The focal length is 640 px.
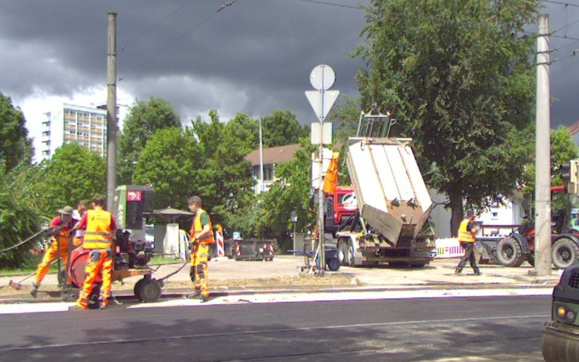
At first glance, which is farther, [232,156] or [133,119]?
[133,119]

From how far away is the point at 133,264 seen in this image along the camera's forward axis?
10782mm

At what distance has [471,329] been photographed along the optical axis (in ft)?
28.3

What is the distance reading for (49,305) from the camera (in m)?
9.80

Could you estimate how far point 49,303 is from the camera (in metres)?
10.1

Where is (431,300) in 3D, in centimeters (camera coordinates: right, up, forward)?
(248, -202, 1133)

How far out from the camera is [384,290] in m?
13.0

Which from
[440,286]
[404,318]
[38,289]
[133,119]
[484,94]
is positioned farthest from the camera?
[133,119]

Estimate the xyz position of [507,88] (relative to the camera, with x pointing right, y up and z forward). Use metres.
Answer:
(13.93, 5.65, 42.40)

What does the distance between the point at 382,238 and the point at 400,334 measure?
1250 cm

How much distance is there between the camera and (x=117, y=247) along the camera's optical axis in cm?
1111

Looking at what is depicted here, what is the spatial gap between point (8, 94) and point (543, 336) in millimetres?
62227

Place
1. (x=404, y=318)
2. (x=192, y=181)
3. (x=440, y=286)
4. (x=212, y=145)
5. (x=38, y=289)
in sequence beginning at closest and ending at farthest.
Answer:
(x=404, y=318) → (x=38, y=289) → (x=440, y=286) → (x=192, y=181) → (x=212, y=145)

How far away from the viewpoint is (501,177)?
139 feet

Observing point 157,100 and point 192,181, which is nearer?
point 192,181

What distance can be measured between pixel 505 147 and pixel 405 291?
1173 inches

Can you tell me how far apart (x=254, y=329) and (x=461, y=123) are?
35.8 metres

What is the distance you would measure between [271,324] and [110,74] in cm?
1652

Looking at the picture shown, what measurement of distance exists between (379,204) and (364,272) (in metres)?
4.03

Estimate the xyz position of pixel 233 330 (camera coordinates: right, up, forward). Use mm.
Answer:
(-715, -1832, 8073)

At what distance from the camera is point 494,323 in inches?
359

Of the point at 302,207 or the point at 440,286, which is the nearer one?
the point at 440,286

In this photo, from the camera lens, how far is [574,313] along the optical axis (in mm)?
6184
